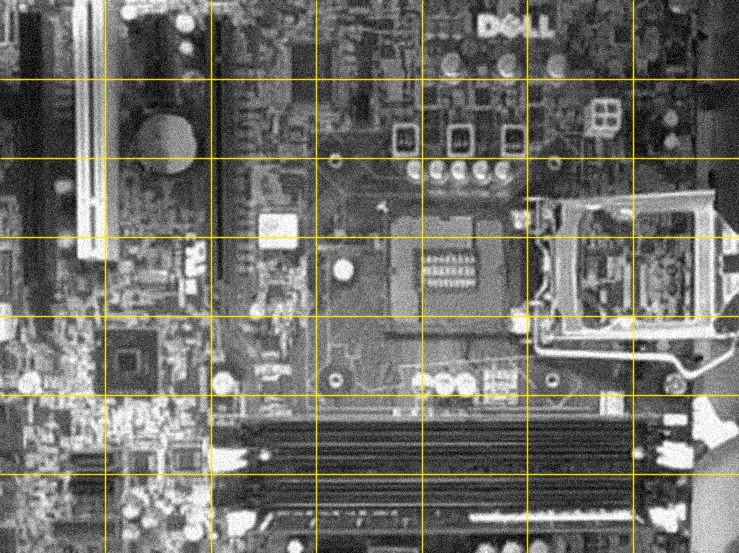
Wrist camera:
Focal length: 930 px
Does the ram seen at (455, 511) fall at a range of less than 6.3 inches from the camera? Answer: No
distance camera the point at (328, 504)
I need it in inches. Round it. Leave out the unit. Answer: 12
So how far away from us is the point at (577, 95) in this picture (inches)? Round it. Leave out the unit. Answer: 13
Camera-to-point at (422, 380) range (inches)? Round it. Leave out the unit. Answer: 13
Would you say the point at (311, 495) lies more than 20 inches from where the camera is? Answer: No
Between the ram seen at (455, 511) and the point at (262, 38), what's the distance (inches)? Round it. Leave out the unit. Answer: 7
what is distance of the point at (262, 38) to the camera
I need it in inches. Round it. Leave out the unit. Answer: 13
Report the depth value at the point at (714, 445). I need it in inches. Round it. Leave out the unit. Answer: 12
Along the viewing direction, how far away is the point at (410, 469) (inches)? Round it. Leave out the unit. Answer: 12
